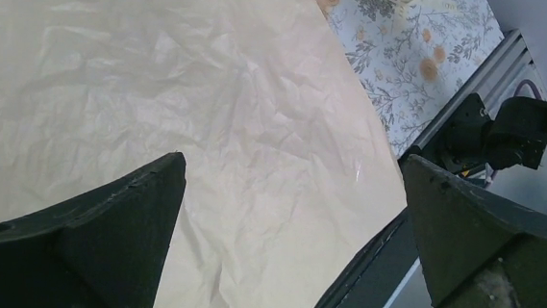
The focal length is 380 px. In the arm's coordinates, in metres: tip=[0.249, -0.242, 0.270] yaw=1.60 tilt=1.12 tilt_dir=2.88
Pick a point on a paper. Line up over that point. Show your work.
Paper: at (157, 27)
Spot straight below the gripper: (161, 169)
Gap right in the image ≈ -0.014 m
Gap up in the image ≈ 0.141 m
Image right, in the arm's axes = (cos(yaw), sin(yaw)) = (cos(1.60), sin(1.60)) = (-0.029, 1.000)
Image up, in the arm's axes = (-sin(yaw), cos(yaw)) = (-1.000, -0.029)
Move = gap right × image right + gap up × image up = -0.014 × (-0.029, 1.000) + 0.141 × (-1.000, -0.029) = (-0.141, -0.018) m
Target = tip + move = (0.249, -0.242) + (-0.141, -0.018) = (0.108, -0.260) m
Length of the move = √((-0.141)² + (-0.018)²) = 0.142 m
Lined up already (within 0.02 m)? 0.142 ≥ 0.02, so no
